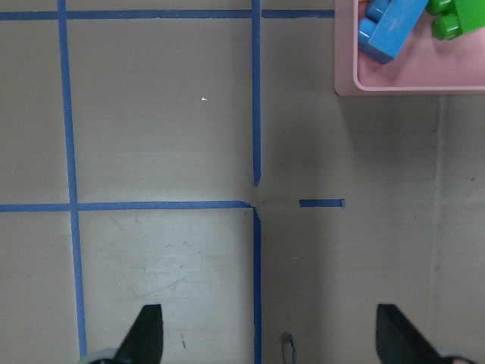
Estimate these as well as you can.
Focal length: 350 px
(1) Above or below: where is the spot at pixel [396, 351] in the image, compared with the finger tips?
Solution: below
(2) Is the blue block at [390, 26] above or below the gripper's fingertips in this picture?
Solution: above
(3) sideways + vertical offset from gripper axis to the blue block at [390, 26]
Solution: right by 15.5 centimetres / up by 21.0 centimetres
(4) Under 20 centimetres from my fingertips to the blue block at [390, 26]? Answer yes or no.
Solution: no
